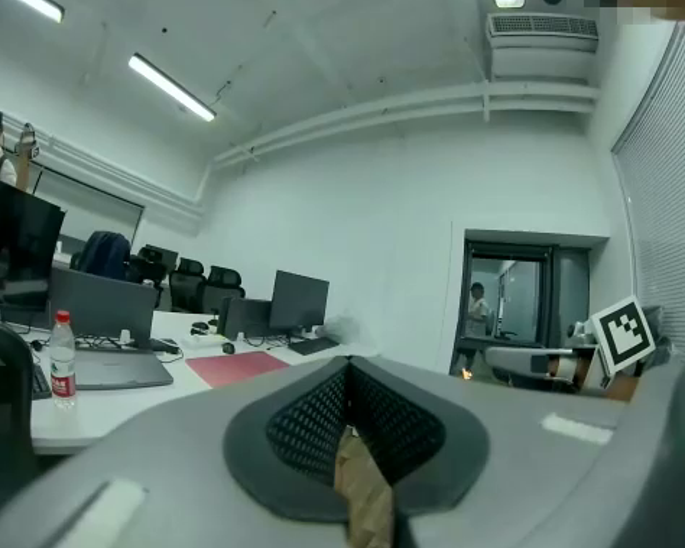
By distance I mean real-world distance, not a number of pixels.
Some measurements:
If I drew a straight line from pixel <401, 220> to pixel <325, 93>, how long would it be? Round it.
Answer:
Just about 6 ft.
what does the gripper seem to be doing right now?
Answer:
holding something brown, or closing in on it
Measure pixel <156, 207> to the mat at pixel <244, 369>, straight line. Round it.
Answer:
Around 12 ft, point to point.
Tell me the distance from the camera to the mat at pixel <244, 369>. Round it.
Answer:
3 ft, roughly.
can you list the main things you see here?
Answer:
there are monitors, a laptop, a plastic bottle with a red cap, a red mat, office chairs, a backpack, a black and white square marker and a gripper.
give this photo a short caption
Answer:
gripper's view of a white-walled office
